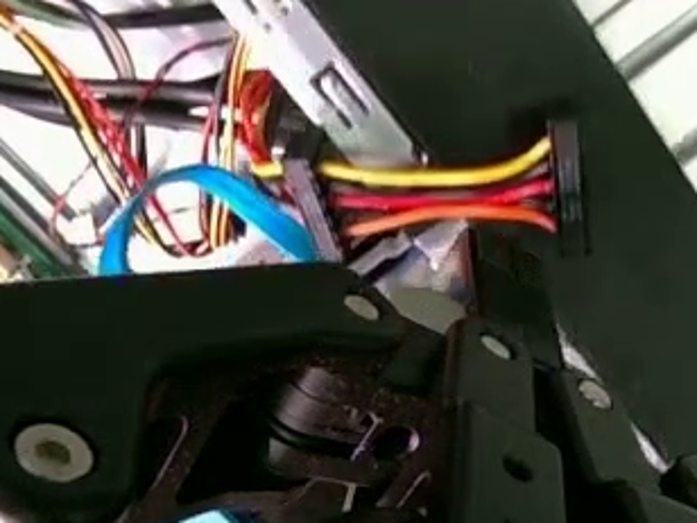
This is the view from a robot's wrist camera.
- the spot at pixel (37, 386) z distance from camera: 79 mm
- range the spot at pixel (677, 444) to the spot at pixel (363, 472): 102 mm
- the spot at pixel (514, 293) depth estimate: 145 mm
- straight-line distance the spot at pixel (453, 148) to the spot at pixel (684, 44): 204 mm
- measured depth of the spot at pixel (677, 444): 185 mm
